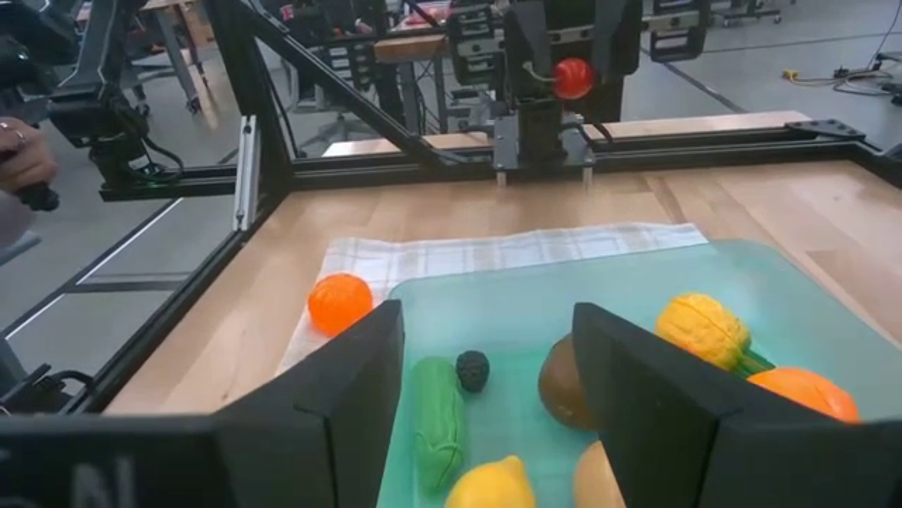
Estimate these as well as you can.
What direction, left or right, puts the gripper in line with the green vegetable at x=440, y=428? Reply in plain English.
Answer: Aligning the TCP with the green vegetable at x=440, y=428 requires a shift to the left.
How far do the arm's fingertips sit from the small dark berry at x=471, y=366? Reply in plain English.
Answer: From the end effector fingertips to the small dark berry at x=471, y=366 it is 202mm.
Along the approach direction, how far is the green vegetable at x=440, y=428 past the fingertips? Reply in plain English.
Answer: The along-axis distance from the fingertips to the green vegetable at x=440, y=428 works out to 109mm.
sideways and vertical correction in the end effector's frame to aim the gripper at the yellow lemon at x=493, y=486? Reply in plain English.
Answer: In the gripper's frame, pointing the fingers straight at the yellow lemon at x=493, y=486 calls for a shift of 10mm right and 120mm down.
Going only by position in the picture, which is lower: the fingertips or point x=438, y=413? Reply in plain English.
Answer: In the picture, point x=438, y=413 appears lower than the fingertips.
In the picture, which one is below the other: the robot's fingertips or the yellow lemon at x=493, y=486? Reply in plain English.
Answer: The yellow lemon at x=493, y=486 appears below the robot's fingertips in the picture.
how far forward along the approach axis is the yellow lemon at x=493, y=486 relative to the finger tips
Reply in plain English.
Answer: Projected onto the approach axis, the distance from the fingertips to the yellow lemon at x=493, y=486 comes to 63mm.
